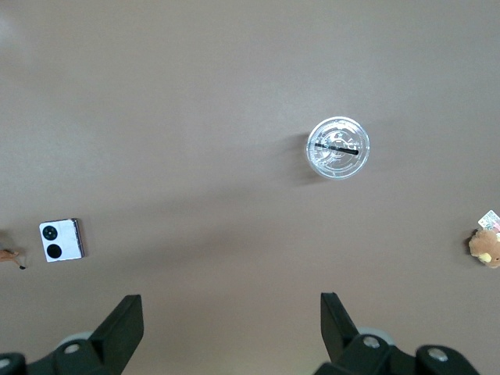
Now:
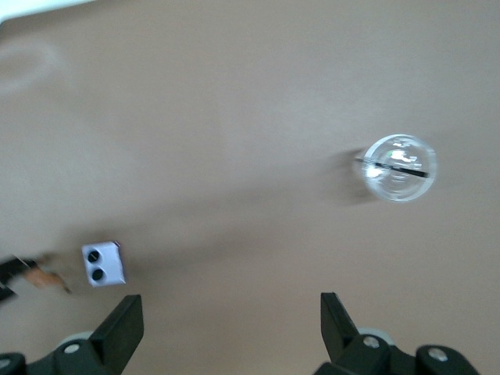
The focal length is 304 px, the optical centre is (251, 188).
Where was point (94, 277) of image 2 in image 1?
[49, 253]
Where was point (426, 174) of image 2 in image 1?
[358, 152]
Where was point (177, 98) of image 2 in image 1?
[137, 77]
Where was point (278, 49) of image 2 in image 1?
[235, 35]
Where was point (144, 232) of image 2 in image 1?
[102, 209]
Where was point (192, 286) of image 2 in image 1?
[149, 262]
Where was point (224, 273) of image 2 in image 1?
[181, 249]
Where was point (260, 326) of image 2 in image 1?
[215, 300]
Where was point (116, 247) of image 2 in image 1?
[73, 223]
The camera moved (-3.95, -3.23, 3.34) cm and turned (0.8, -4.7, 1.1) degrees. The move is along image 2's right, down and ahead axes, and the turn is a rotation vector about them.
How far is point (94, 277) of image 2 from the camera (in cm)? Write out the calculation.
In image 1: (49, 253)
Lens distortion: small
Corrected for the turn = (49, 253) rotated by (-0.8, 4.7, -1.1) degrees = (84, 258)
Parallax in y = 258 - 277 = -19 px
Pixels from centre = 258 - 188 = 70 px
Depth = (focal length × move down - pixels from centre × move ahead) / parallax = (304 × (-3.23) - 70 × 3.34) / (-19) = (-981.92 - 233.8) / (-19) = -1215.72 / (-19) = 64.0 cm
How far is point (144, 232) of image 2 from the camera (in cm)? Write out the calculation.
In image 1: (102, 209)
Lens distortion: small
Corrected for the turn = (102, 209) rotated by (-0.8, 4.7, -1.1) degrees = (132, 215)
Parallax in y = 215 - 232 = -17 px
Pixels from centre = 215 - 188 = 27 px
Depth = (focal length × move down - pixels from centre × move ahead) / parallax = (304 × (-3.23) - 27 × 3.34) / (-17) = (-981.92 - 90.18) / (-17) = -1072.1 / (-17) = 63.1 cm
